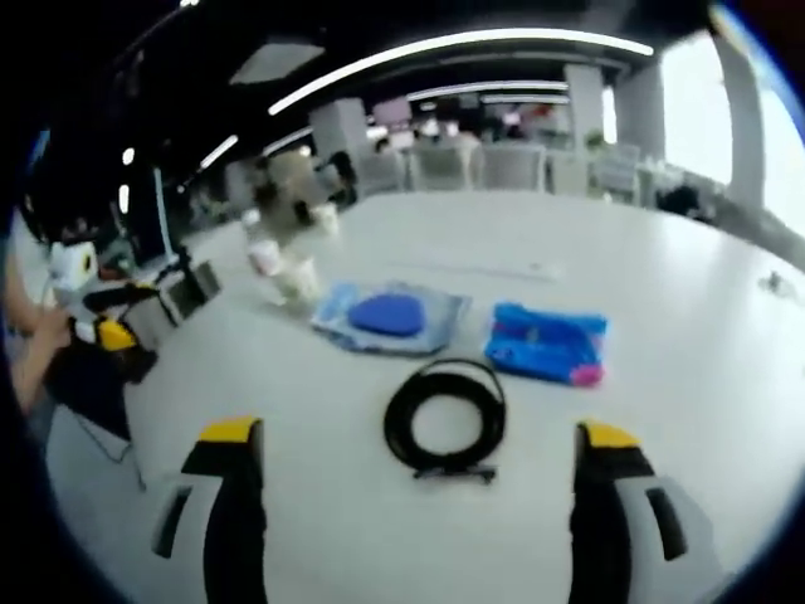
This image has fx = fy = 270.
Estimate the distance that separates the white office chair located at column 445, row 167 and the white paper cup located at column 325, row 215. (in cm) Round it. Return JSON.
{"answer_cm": 178}
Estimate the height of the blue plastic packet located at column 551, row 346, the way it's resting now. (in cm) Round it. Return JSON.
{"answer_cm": 4}
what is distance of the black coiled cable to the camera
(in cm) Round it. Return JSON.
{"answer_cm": 26}
